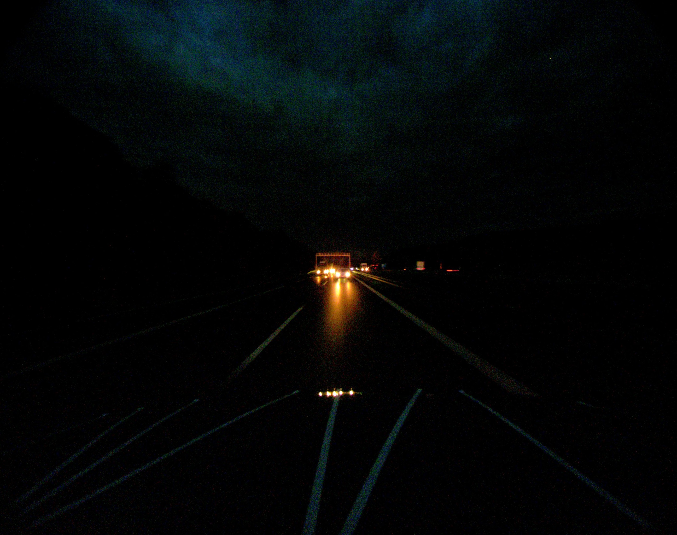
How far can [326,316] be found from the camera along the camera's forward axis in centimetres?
816

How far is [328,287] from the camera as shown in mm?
19348

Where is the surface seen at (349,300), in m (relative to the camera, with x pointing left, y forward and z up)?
(-0.46, 11.84, -1.50)

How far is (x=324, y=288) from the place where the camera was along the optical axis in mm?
19433

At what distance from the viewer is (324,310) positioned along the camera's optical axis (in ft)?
30.1

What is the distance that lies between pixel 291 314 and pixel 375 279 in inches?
655

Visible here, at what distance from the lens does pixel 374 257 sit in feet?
75.4

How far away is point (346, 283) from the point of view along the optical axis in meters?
24.6

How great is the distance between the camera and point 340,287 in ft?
64.1

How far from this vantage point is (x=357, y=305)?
10.2m

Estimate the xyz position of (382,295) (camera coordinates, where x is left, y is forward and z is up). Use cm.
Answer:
(-245, 1353, -144)

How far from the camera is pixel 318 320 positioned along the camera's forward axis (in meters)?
7.54

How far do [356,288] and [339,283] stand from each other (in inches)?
234

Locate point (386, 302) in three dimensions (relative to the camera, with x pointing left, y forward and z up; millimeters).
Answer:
(-2151, 10934, -1480)
